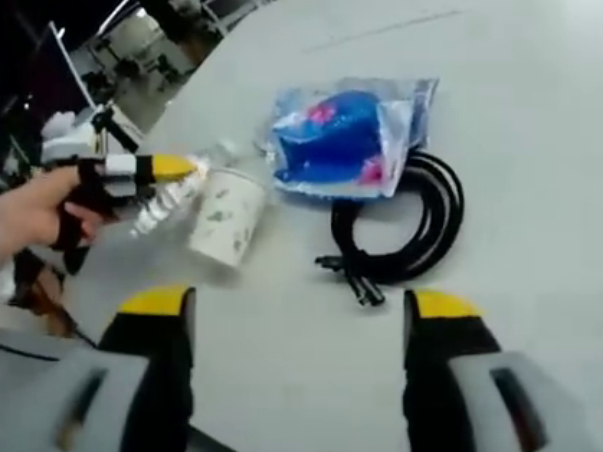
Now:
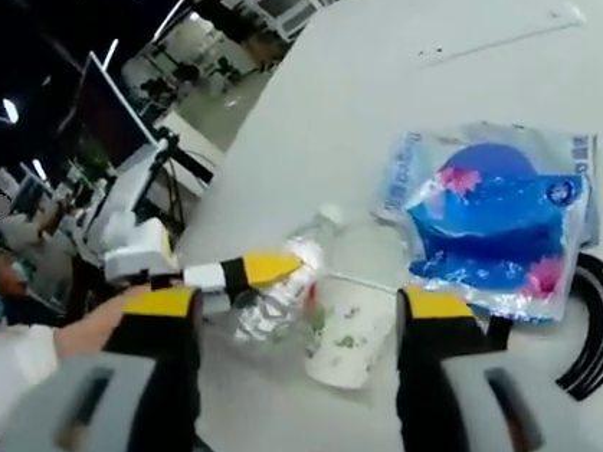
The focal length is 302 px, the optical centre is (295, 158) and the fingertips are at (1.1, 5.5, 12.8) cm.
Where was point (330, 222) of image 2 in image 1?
[224, 150]
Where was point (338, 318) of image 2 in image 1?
[212, 198]
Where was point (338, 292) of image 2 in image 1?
[214, 180]
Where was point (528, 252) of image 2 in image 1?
[362, 150]
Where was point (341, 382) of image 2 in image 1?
[213, 252]
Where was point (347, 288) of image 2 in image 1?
[221, 176]
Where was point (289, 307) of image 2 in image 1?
[182, 204]
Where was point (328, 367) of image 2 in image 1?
[203, 238]
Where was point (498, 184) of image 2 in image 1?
[346, 110]
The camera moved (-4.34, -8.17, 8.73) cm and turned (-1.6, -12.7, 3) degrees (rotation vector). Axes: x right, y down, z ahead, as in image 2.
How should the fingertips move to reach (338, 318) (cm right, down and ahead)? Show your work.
Match in image 1: (212, 198)
Lens distortion: too large to triangulate
Depth ≈ 19.0 cm
Right of the camera ≈ 3.1 cm
Down from the camera ≈ 11.3 cm
Offset = (right, down, depth) - fingertips = (3.1, 11.3, 19.0) - (1.1, 5.5, 12.8) = (2.0, 5.8, 6.2) cm
Between the fingers? no
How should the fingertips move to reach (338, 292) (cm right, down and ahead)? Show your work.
Match in image 1: (214, 180)
Lens distortion: too large to triangulate
Depth ≈ 20.1 cm
Right of the camera ≈ 3.1 cm
Down from the camera ≈ 9.7 cm
Offset = (right, down, depth) - fingertips = (3.1, 9.7, 20.1) - (1.1, 5.5, 12.8) = (2.0, 4.2, 7.3) cm
Between the fingers? no
